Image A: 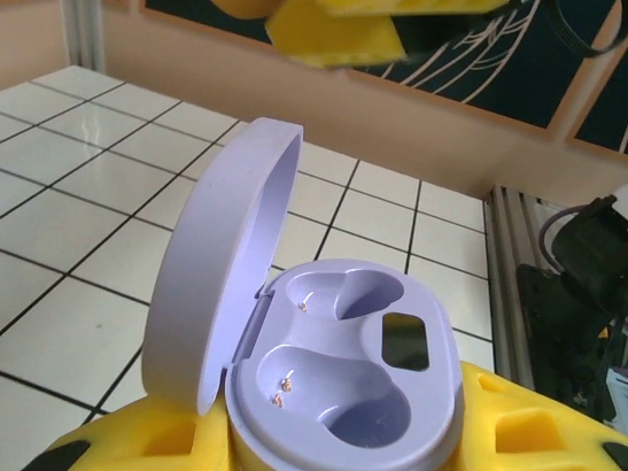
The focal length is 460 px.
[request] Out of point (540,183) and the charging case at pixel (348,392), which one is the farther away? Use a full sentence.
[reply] Depth comparison of point (540,183) and the charging case at pixel (348,392): the farther is point (540,183).
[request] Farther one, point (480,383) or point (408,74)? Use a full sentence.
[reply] Seen from the camera, of point (480,383) and point (408,74) the further one is point (408,74).
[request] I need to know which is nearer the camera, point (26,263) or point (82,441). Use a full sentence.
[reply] When point (26,263) and point (82,441) are compared by distance to the camera, the closer is point (82,441).
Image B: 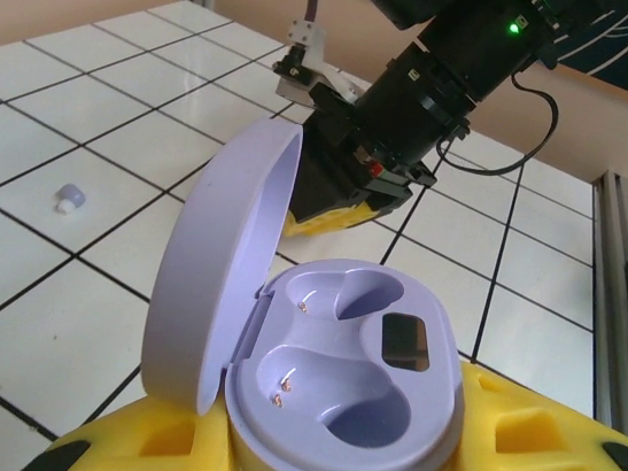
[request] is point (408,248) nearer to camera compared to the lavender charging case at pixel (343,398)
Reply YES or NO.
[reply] NO
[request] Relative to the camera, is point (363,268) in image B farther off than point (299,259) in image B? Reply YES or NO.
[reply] NO
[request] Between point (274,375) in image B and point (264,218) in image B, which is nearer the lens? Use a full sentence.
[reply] Comparing how far point (264,218) in image B and point (274,375) in image B are from the camera, the nearer is point (274,375) in image B.
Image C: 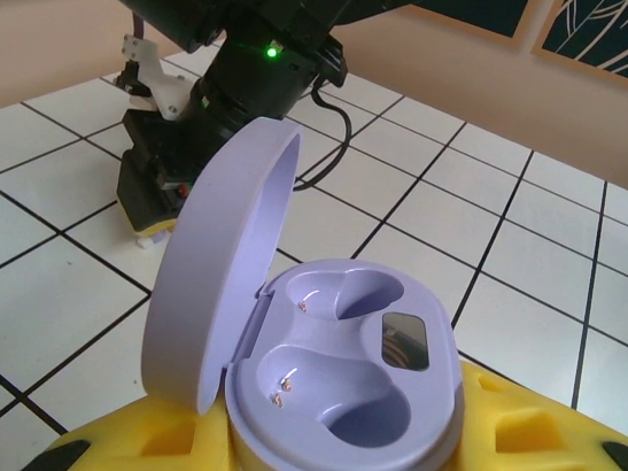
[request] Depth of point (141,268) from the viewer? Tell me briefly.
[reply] Point (141,268) appears at a camera distance of 355 millimeters.
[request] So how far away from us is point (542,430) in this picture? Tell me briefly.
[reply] Point (542,430) appears at a camera distance of 67 millimeters.
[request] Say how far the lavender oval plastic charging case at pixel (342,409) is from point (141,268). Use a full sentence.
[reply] The 3D distance between the lavender oval plastic charging case at pixel (342,409) and point (141,268) comes to 311 millimeters.
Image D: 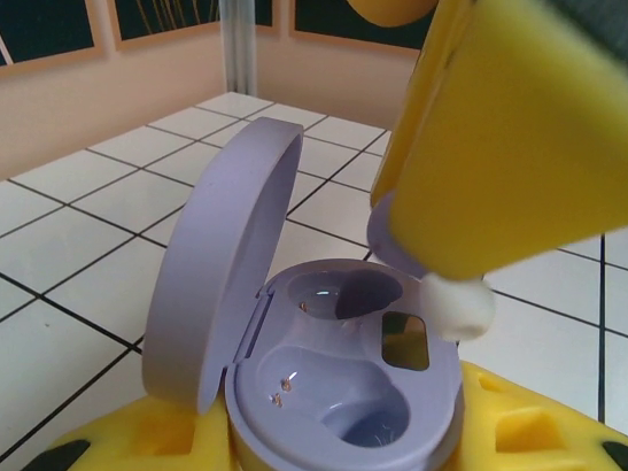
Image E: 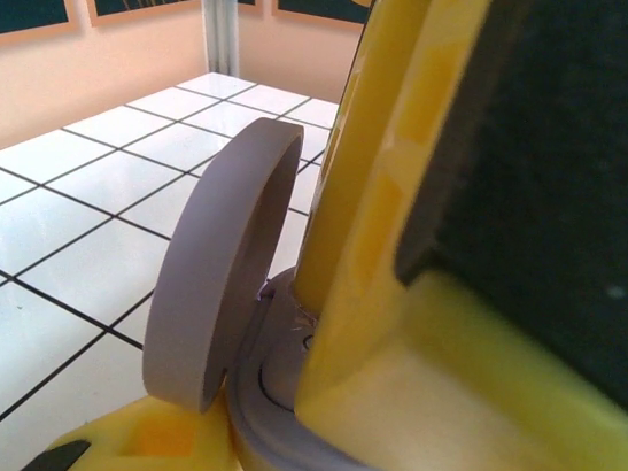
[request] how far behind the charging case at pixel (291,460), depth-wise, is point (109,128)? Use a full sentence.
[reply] Seen from the camera, point (109,128) lies further off than the charging case at pixel (291,460) by about 513 millimeters.
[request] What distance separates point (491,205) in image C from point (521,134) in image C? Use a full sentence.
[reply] Measured in 3D, the distance from point (491,205) in image C to point (521,134) in image C is 243 millimeters.
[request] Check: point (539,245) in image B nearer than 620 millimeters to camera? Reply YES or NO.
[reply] YES
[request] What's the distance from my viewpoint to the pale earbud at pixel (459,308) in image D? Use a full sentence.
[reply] The pale earbud at pixel (459,308) in image D lies at roughly 68 millimeters from the camera.
